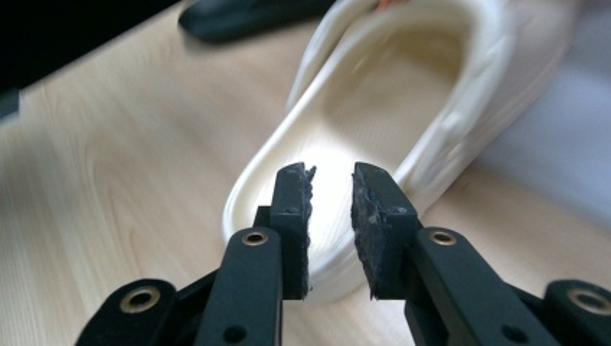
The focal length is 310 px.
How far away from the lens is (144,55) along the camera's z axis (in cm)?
34.9

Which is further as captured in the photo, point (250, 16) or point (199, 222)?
point (250, 16)

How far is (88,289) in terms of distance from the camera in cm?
20.7

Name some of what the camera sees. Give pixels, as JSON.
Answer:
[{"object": "cream clog", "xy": [373, 108]}]

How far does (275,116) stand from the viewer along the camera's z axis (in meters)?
0.261

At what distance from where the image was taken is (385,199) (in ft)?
0.264

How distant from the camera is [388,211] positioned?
0.075 m

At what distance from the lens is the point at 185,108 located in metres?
0.287

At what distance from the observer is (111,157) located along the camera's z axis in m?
0.270

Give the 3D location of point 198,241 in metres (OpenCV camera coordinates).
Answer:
(-0.072, 0.046, 0.211)

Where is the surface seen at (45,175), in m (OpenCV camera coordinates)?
(-0.227, 0.001, 0.273)

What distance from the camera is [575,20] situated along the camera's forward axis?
25.0cm

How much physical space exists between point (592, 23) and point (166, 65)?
0.382 m

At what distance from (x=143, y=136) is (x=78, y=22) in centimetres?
22.1

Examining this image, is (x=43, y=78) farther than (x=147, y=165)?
Yes

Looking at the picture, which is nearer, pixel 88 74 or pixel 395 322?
pixel 395 322

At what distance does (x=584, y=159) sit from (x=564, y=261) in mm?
66

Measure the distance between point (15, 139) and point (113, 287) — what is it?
0.220 metres
